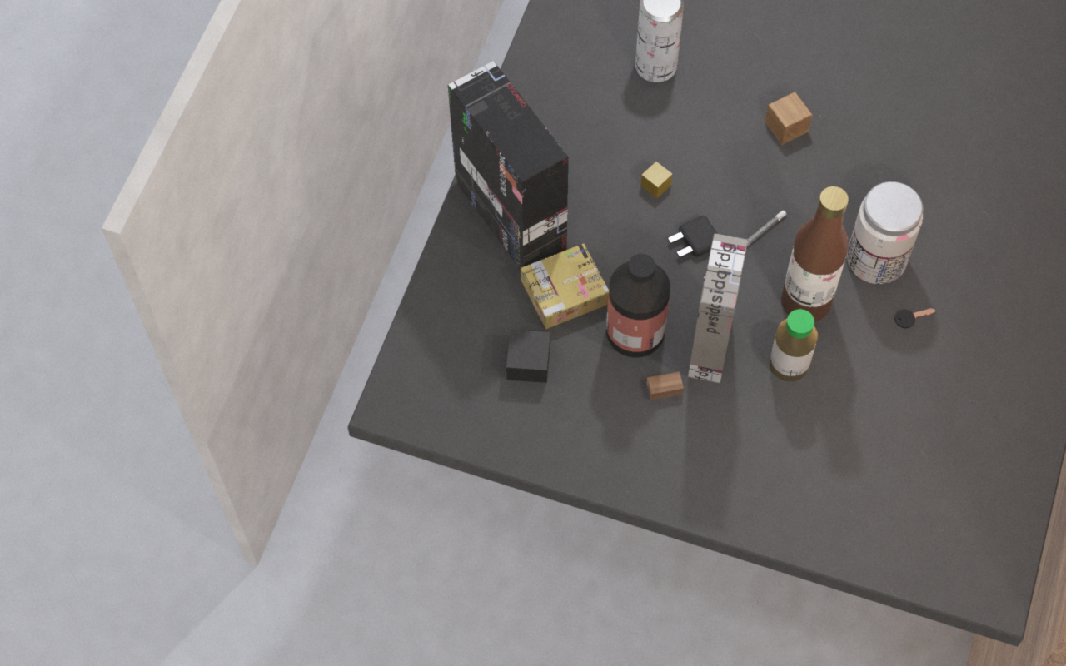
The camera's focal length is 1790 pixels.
The key at (909,317) — depth? Answer in a sentence. Along the camera's viewing axis, the key at (909,317) is 2.11 meters out.
I want to know how far the bottle at (818,257) is from the camera. Answer in a sentence. The picture puts the bottle at (818,257) at a depth of 1.99 meters.
Find the distance between the box at (717,307) and the camera. Answer in a sentence. The distance from the camera to the box at (717,307) is 1.92 meters.
Is distance camera to the spot at pixel (921,470) smaller than 3 meters? yes
How far is the box at (717,307) to the spot at pixel (475,59)? Answer in a sentence. In the real scene, the box at (717,307) and the spot at pixel (475,59) are separated by 1.24 meters, point to point.
Give the depth of the spot at pixel (885,233) relative to the camera. Answer in a sentence. The spot at pixel (885,233) has a depth from the camera of 2.03 meters.
